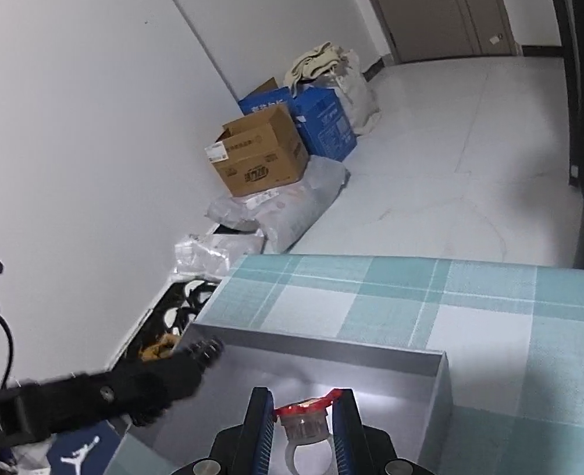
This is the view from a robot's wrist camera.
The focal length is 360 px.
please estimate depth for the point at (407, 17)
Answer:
Approximately 194 cm.
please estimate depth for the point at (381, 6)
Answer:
Approximately 197 cm.
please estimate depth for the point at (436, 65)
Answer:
Approximately 195 cm.
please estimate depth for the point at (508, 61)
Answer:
Approximately 167 cm.
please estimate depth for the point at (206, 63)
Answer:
Approximately 120 cm.
